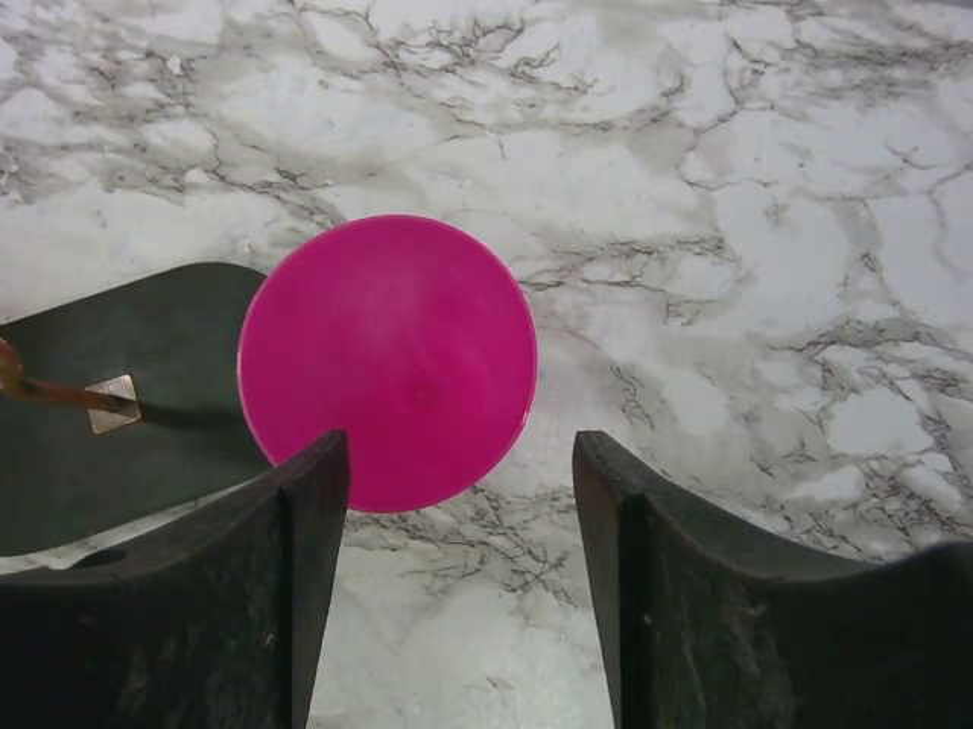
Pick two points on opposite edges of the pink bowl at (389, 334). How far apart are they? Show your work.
Real size: about 8.2 cm
Opposite edges: (262, 287), (518, 432)
Size in the image = sqrt((518 - 262)^2 + (432 - 287)^2) = 294 px
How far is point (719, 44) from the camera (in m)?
0.363
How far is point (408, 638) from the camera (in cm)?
31.1
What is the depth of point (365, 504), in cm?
16.1
